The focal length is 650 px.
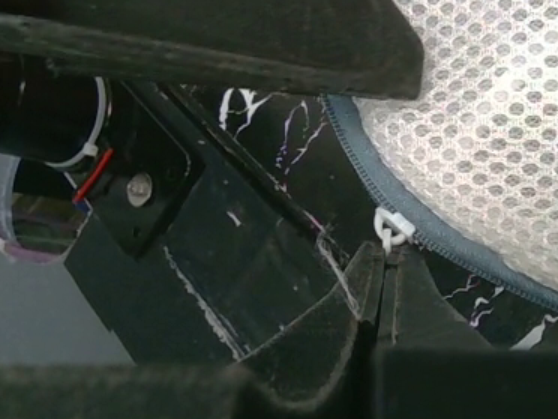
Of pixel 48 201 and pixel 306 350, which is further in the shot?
pixel 48 201

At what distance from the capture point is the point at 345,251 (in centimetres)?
30.0

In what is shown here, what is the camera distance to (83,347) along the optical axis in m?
0.41

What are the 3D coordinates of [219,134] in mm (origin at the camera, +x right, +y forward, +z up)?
(-30, 367, 41)

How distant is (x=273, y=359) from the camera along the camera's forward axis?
0.08 metres

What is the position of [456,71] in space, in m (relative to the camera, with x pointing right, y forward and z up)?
(0.035, 0.126, 0.028)

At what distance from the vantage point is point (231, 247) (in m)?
0.35

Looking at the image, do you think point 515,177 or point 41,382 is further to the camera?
point 515,177

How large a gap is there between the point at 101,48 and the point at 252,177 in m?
0.24

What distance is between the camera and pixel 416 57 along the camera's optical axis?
12.9 centimetres

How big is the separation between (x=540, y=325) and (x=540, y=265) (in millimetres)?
130

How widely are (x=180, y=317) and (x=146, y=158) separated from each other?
0.312 ft

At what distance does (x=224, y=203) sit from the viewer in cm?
35.8

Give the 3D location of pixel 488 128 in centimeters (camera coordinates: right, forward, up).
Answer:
(4.0, 12.1, 1.6)

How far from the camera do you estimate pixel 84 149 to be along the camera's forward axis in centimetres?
41.0

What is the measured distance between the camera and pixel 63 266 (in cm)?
43.8

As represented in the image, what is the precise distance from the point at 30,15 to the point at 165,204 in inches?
10.78

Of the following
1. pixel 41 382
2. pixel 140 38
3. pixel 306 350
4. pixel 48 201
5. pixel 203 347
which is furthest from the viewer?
pixel 48 201

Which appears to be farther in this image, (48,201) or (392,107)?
(48,201)

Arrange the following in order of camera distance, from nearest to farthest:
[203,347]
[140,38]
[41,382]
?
1. [41,382]
2. [140,38]
3. [203,347]

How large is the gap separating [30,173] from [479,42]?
0.41 metres

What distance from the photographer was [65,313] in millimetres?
431

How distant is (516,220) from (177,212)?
278 mm
